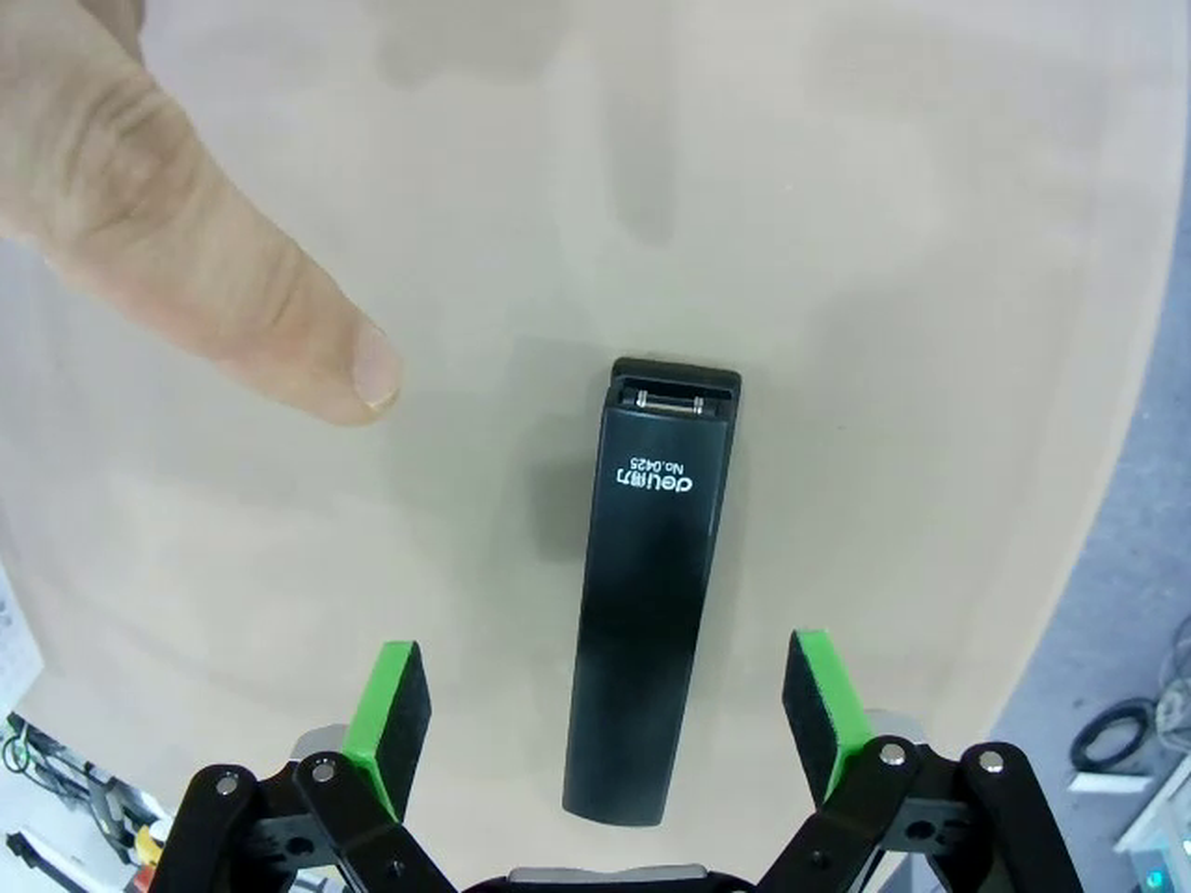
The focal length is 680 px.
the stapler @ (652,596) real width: 27 millimeters
